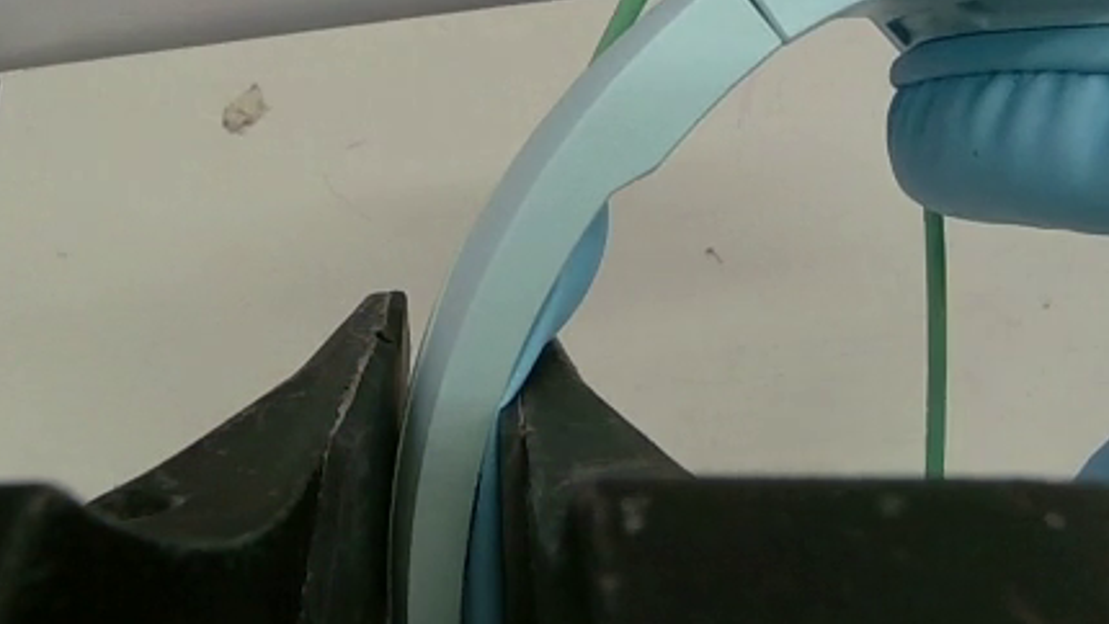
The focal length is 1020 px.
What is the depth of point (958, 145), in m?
0.123
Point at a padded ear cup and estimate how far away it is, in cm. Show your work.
Position in the image: (1105, 130)
Edge pixels: (1080, 230), (1097, 27)
Size in pixels = √((1097 − 1080)² + (230 − 27)²) = 204 px
Real size ≈ 2.3 cm
Distance from the camera = focal length × real size / size in pixels = 1020 × 2.3 / 204 = 11.5 cm
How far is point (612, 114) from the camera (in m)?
0.102
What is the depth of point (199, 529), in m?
0.066
